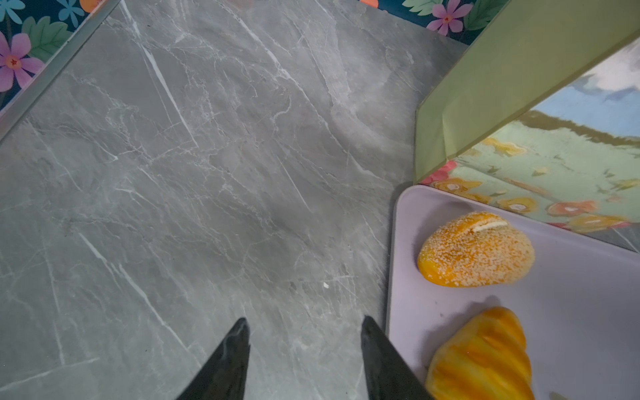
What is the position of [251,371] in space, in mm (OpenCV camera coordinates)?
(-43, 123, 174)

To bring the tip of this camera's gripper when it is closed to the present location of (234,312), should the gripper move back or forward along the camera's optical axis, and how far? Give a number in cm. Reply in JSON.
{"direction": "forward", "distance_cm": 9.0}

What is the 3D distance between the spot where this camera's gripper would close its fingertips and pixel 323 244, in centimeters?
12.4

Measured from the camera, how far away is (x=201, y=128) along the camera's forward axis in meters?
0.230

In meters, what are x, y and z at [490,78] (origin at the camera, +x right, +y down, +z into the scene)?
(0.150, -0.094, 0.182)

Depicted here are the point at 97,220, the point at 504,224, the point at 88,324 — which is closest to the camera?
the point at 88,324

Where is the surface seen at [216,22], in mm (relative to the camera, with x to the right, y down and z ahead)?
(-113, -210, 279)

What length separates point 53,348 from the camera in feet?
0.513

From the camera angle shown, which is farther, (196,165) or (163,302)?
(196,165)

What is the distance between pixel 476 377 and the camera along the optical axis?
165 mm

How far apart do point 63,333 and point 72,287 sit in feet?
0.096

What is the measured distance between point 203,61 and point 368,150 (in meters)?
0.213

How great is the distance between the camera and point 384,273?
218mm

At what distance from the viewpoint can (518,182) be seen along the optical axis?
204mm

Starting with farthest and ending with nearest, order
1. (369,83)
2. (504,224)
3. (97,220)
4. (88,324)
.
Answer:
(369,83) → (504,224) → (97,220) → (88,324)

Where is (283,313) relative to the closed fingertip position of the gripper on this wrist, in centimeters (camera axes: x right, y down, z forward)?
(-1.9, 3.8, 9.7)

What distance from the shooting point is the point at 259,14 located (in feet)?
0.977

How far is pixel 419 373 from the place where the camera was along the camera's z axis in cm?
19.3

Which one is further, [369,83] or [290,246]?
[369,83]

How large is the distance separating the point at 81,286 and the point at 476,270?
31.3 cm

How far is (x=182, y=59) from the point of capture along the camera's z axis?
0.828 feet

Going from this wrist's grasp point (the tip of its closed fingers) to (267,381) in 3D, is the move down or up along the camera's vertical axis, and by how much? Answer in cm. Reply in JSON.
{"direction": "down", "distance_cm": 7.9}

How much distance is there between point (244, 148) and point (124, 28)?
0.193 meters

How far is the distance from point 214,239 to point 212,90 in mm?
155

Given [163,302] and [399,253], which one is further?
[399,253]

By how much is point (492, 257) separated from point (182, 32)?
0.388 meters

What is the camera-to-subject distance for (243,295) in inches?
7.46
